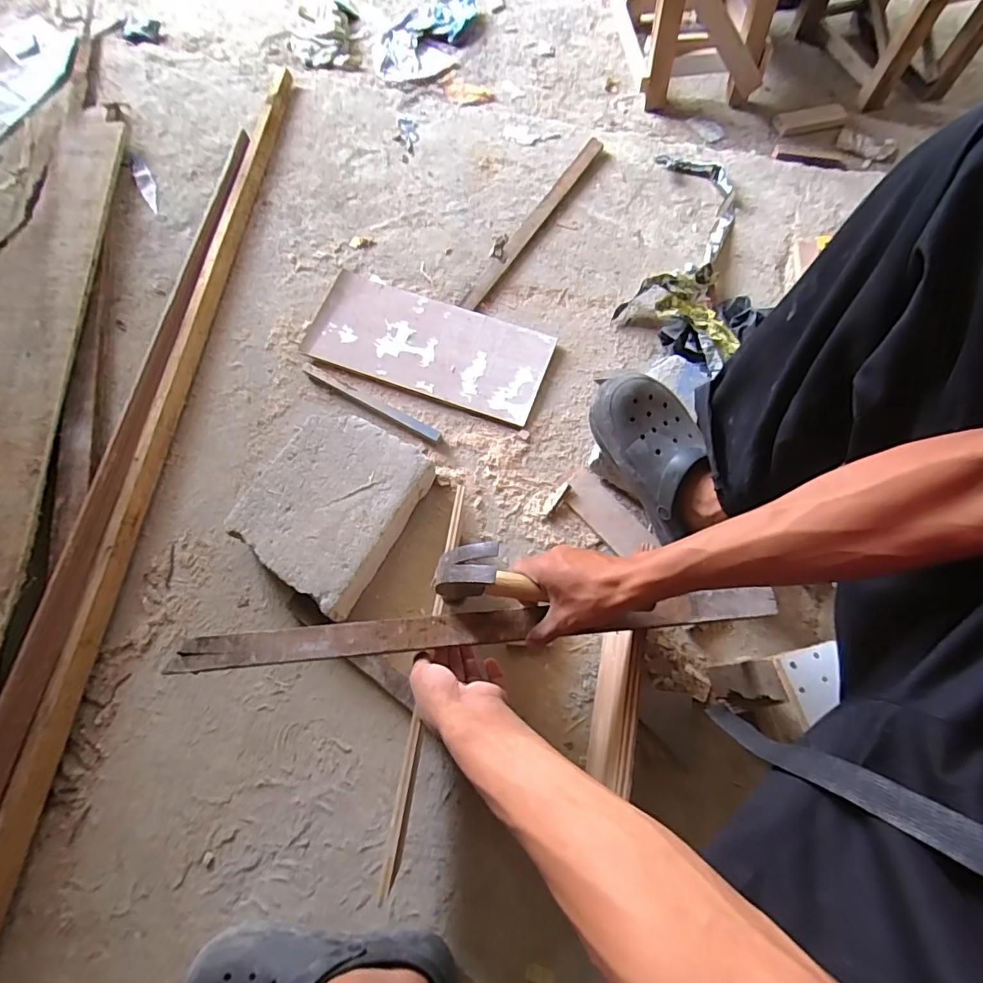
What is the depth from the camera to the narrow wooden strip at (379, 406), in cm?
83.2
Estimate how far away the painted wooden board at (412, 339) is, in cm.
86.6
